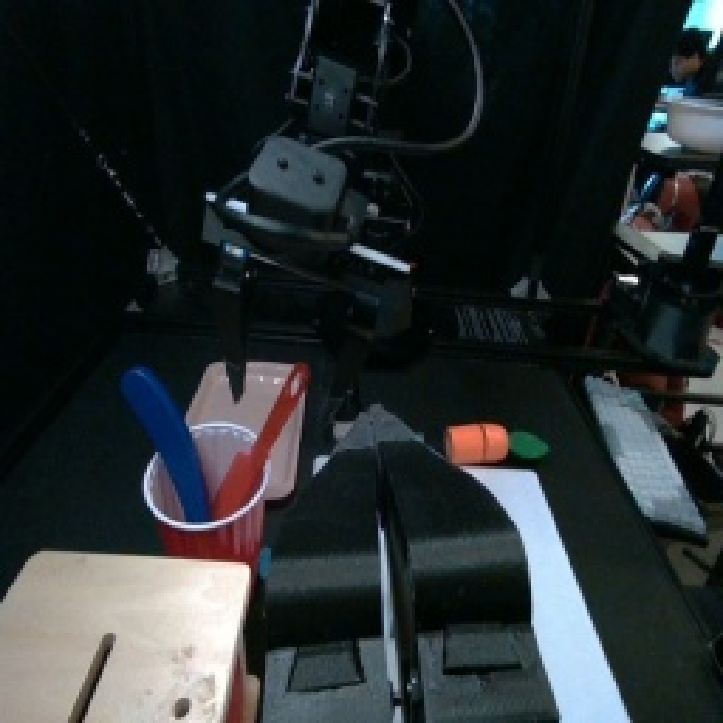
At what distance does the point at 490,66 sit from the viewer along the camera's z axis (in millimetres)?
789
